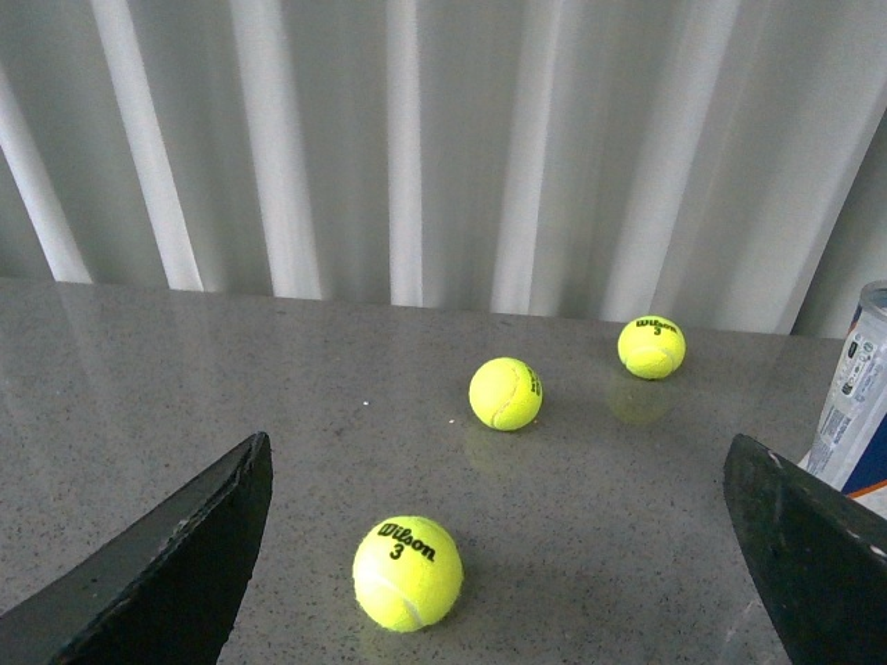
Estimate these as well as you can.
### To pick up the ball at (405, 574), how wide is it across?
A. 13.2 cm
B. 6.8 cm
B

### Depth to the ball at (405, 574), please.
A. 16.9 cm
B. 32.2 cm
B

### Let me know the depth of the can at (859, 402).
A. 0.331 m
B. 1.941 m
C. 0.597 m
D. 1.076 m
A

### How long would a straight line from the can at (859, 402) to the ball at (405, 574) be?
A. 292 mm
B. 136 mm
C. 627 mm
A

